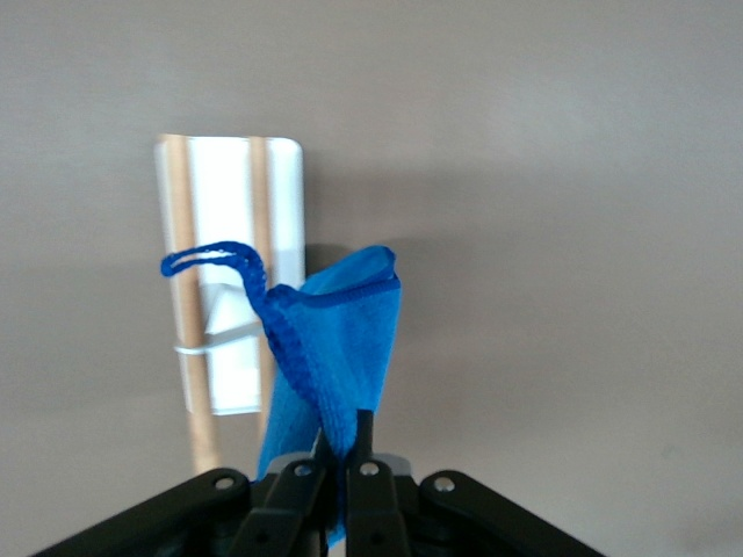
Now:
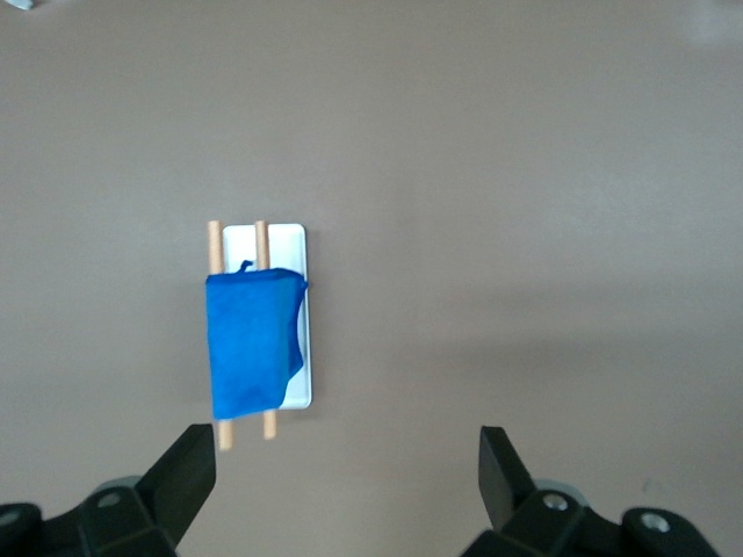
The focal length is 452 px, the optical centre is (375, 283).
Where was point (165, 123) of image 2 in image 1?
out of view
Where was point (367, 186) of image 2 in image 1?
[399, 83]
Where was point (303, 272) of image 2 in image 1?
[300, 215]
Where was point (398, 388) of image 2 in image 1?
[424, 371]
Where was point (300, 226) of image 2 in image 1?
[295, 142]
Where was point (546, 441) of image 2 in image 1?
[582, 418]
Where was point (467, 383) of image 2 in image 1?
[506, 360]
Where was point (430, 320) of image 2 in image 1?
[470, 284]
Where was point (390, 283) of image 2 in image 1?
[423, 233]
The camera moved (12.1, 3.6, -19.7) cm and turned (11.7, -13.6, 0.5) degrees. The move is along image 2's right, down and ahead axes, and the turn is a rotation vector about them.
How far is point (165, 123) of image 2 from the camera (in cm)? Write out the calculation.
In image 1: out of view, so can't triangulate
Estimated depth ≈ 58.4 cm
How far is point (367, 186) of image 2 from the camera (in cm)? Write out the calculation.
In image 1: (399, 83)
Lens distortion: small
Corrected for the turn = (399, 83) rotated by (-11.7, 13.6, -0.5) degrees = (504, 180)
Disparity in x = 504 - 367 = 137 px
Pixels from centre = 504 - 375 = 129 px
Depth = (focal length · move right - pixels from centre · move ahead) / disparity = (452 · 12.1 - 129 · (-19.7)) / 137 = (5469.2 - (-2541.3)) / 137 = 8010.5 / 137 = 58.5 cm
